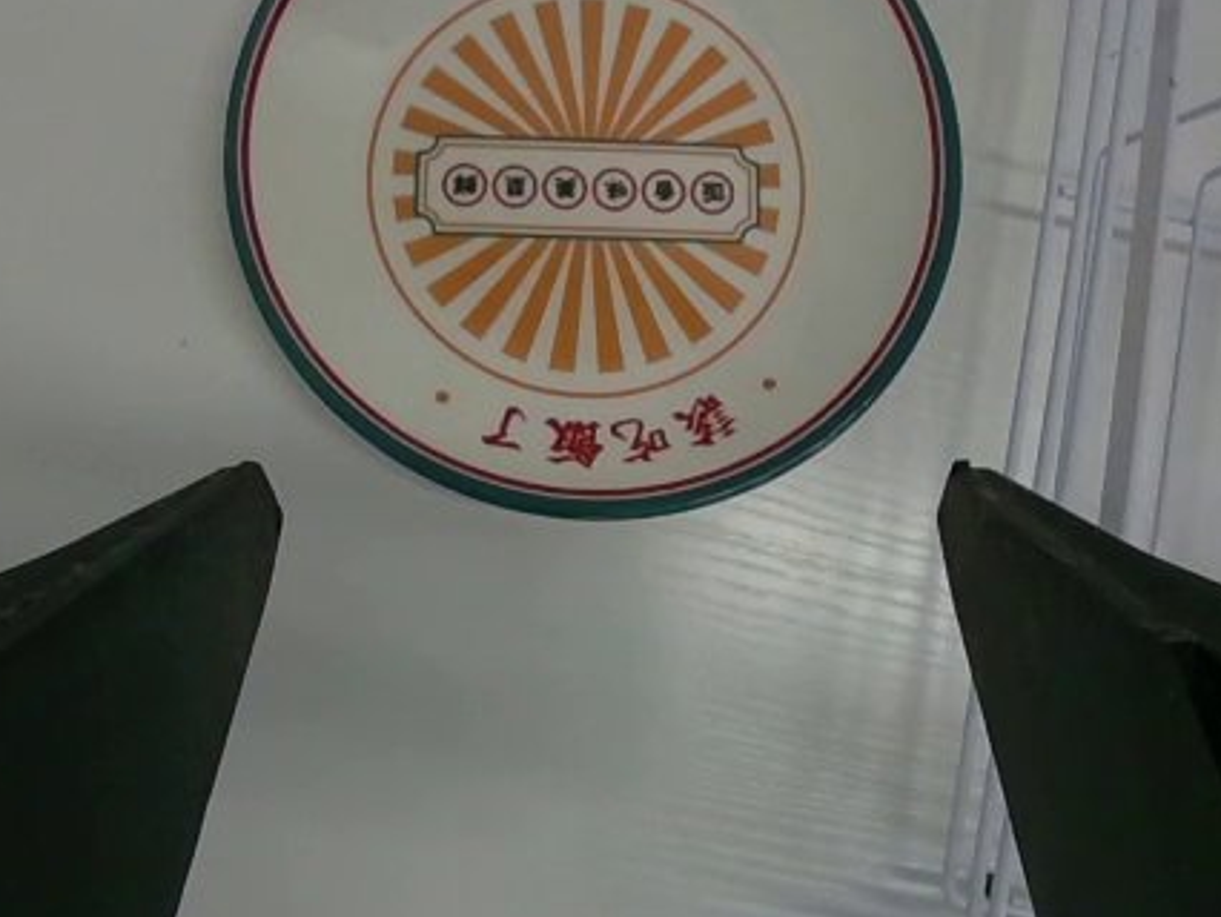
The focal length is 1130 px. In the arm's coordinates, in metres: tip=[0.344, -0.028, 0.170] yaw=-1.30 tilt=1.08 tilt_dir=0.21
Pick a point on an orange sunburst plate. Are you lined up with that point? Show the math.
Orange sunburst plate: pixel (591, 161)
Where the gripper would land if lowered vertically: (556, 541)
Gap right in the picture ~ 0.009 m
Gap up in the picture ~ 0.107 m
Picture right, in the arm's axes = (cos(yaw), sin(yaw)) = (cos(-1.30), sin(-1.30)) = (0.267, -0.964)
Picture up, in the arm's axes = (-sin(yaw), cos(yaw)) = (0.964, 0.267)
Move = gap right * picture right + gap up * picture up = 0.009 * (0.267, -0.964) + 0.107 * (0.964, 0.267) = (0.106, 0.020) m
New position = tip + move = (0.344, -0.028) + (0.106, 0.020) = (0.450, -0.008) m
Length of the move = sqrt(0.106**2 + 0.020**2) = 0.108 m
Lined up (within 0.02 m)? 0.108 >= 0.02, so no
